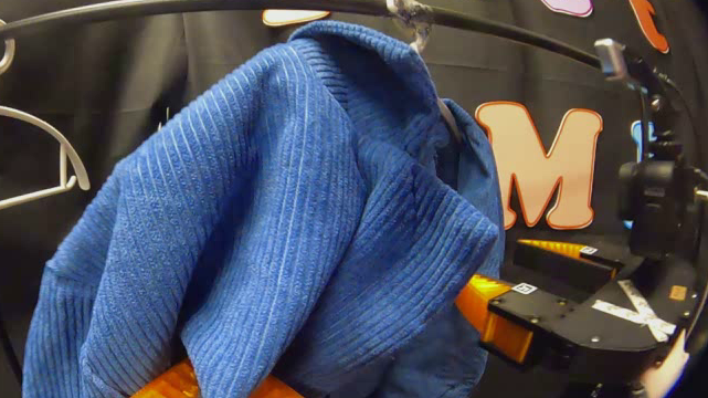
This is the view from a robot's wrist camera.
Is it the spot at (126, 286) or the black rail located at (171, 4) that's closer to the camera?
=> The spot at (126, 286)
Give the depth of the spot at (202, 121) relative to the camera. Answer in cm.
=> 9.5 centimetres
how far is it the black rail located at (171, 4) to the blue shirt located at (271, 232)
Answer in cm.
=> 20.8 centimetres
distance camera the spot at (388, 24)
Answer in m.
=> 0.704 metres
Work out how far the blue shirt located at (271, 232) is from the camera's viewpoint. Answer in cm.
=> 9.9 centimetres
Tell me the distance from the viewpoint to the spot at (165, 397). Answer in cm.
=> 8.1 centimetres
